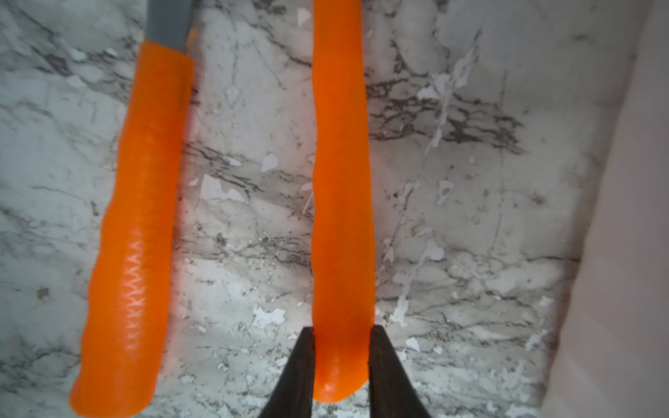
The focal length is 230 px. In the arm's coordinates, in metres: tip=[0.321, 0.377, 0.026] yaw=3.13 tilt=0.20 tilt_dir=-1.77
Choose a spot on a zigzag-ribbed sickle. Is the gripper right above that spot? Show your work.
Zigzag-ribbed sickle: at (134, 235)
Going straight down, the gripper lands at: (337, 341)
Offset right in the picture ≈ -0.072 m
Offset up in the picture ≈ 0.042 m
Picture right, in the arm's axes = (cos(yaw), sin(yaw)) = (cos(3.13), sin(3.13)) = (-1.000, 0.012)
Picture up, in the arm's axes = (-sin(yaw), cos(yaw)) = (-0.012, -1.000)
Move = offset right × picture right + offset up × picture up = -0.072 × (-1.000, 0.012) + 0.042 × (-0.012, -1.000) = (0.071, -0.043) m
Target = tip + move = (0.321, 0.377) + (0.071, -0.043) = (0.392, 0.334) m
Length of the move = √(0.071² + (-0.043)²) = 0.083 m
Lined up (within 0.02 m)? 0.083 ≥ 0.02, so no
